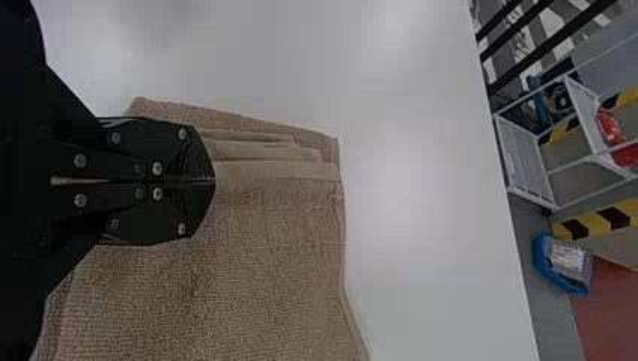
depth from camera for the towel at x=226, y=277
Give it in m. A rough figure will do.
Approximately 0.23 metres.
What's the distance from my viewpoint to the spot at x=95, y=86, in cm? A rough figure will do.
I'd say 25 centimetres.
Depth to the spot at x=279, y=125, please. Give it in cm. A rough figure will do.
Roughly 30 centimetres from the viewpoint.
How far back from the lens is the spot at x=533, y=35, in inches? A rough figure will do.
Roughly 126 inches.
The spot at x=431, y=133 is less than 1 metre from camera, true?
yes
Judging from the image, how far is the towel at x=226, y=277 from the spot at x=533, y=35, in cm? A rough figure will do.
That's roughly 395 centimetres.
